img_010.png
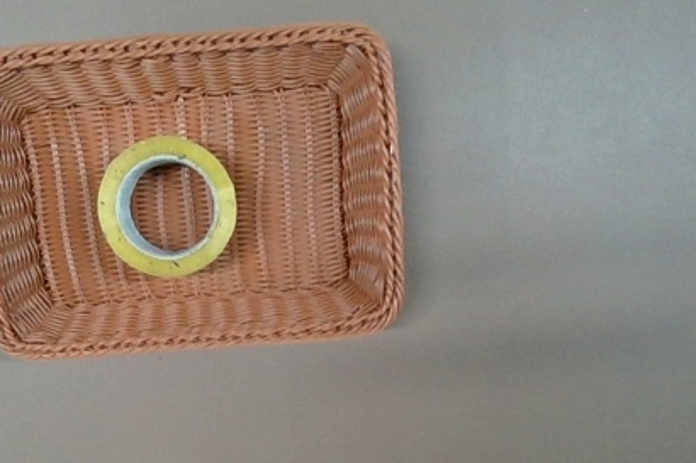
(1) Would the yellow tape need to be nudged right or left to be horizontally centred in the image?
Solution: right
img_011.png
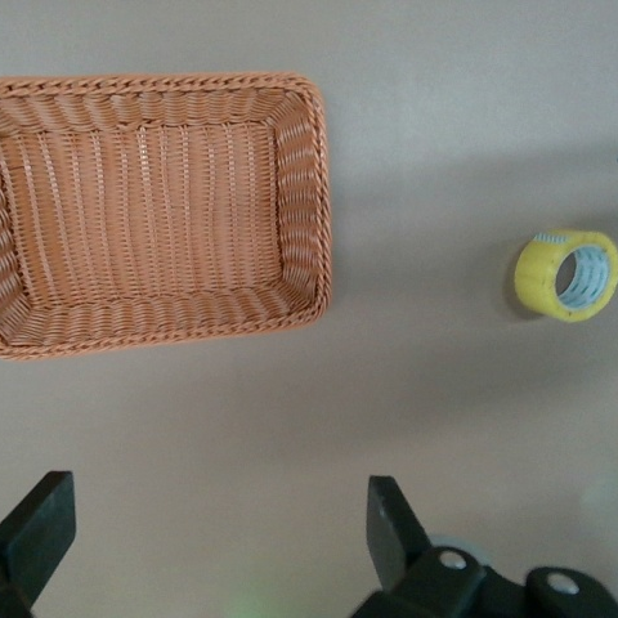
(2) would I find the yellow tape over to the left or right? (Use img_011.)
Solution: right
